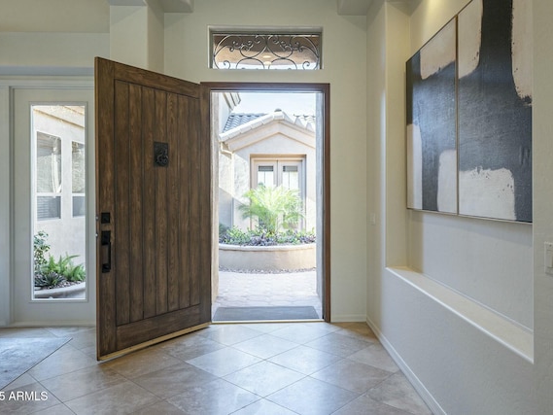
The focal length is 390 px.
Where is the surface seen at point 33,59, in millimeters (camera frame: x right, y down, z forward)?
(-2294, -1397, 3718)

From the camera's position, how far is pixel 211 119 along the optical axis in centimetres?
393

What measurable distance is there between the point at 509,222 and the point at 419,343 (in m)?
1.06

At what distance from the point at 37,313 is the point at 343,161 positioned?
11.2 feet

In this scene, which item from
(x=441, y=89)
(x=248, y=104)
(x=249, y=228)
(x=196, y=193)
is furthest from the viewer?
(x=248, y=104)

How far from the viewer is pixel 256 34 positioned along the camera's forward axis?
3.92m

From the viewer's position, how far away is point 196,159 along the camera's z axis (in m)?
3.64

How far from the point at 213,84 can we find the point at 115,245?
1802 mm

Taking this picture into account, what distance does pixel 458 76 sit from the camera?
7.29 ft

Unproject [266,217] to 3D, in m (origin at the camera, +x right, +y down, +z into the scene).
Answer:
(-0.21, 0.22, 8.57)

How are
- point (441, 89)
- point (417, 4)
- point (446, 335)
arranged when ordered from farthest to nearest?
point (417, 4) > point (441, 89) > point (446, 335)

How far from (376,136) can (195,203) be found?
69.9 inches

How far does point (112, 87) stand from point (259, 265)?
468cm

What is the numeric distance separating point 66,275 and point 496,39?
410cm

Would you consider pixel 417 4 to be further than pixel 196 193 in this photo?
No

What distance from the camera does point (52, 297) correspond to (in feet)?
12.9

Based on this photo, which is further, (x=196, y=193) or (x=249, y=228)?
(x=249, y=228)

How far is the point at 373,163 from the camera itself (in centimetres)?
356

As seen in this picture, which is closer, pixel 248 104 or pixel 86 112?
pixel 86 112

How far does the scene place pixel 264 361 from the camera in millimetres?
2938

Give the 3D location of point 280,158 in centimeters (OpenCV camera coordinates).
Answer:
(10, -124, 981)

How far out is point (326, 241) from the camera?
3.82 m

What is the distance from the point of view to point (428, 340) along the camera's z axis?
228 centimetres
